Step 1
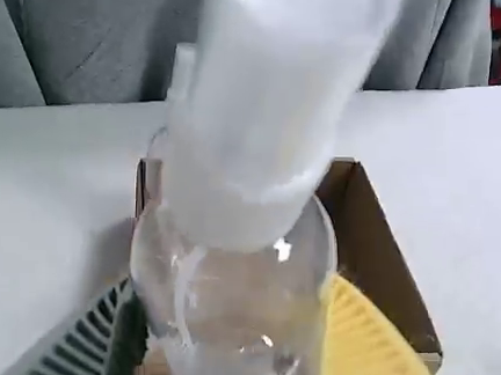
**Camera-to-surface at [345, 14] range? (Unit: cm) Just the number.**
6.1

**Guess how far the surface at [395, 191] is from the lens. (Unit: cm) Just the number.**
44.7

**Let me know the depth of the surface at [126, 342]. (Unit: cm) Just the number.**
10.3

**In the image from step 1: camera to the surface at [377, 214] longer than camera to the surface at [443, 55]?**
no

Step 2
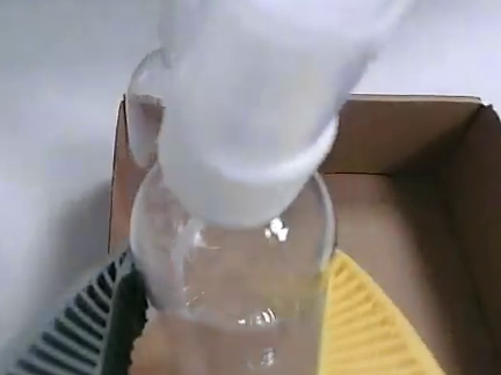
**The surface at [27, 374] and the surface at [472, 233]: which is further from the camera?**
surface at [472, 233]

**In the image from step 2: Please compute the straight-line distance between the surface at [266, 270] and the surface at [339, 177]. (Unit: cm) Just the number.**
18.4

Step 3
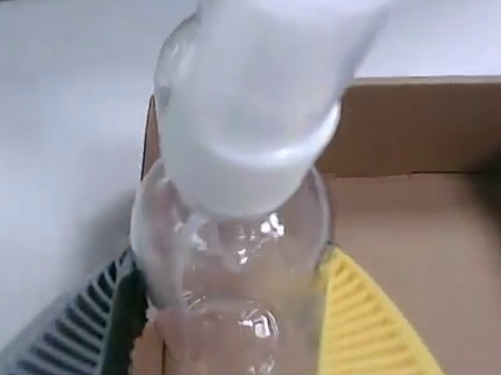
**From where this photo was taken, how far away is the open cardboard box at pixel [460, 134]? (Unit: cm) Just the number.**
22.2

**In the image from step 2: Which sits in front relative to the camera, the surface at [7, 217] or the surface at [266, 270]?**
surface at [266, 270]

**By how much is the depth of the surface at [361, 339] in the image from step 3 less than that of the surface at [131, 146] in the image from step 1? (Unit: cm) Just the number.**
34.4

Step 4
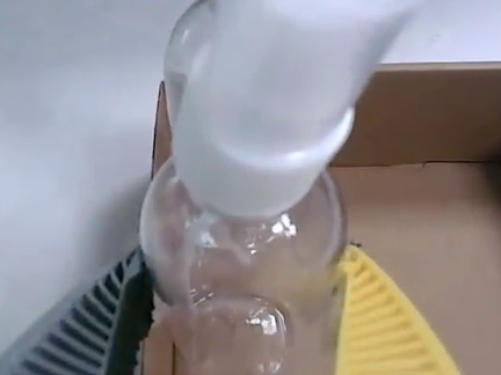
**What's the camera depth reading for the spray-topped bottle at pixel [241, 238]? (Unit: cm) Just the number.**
10.2

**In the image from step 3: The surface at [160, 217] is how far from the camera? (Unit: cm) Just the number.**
10.7

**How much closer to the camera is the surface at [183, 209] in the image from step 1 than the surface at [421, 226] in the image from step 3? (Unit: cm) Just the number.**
13.2

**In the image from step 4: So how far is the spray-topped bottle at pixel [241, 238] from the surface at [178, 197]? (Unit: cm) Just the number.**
1.5

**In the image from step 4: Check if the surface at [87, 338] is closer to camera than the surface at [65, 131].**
yes

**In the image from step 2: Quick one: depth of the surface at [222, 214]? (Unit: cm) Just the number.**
9.1

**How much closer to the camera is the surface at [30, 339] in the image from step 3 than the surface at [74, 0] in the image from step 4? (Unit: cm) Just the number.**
19.6

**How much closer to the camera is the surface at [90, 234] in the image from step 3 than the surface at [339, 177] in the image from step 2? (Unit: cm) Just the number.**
6.8

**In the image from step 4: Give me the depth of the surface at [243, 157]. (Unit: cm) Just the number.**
8.1

